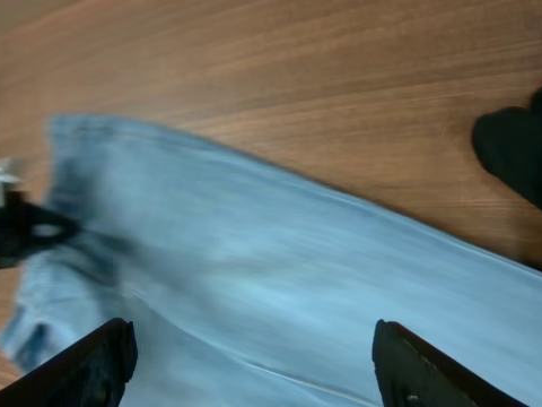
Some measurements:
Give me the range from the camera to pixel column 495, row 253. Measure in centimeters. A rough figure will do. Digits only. 32
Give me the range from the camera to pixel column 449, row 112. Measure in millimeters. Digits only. 346
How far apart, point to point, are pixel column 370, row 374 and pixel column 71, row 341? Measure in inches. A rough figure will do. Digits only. 16
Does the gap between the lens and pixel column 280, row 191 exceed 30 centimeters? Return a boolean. True
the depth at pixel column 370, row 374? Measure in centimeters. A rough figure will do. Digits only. 35
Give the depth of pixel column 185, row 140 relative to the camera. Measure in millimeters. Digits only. 453
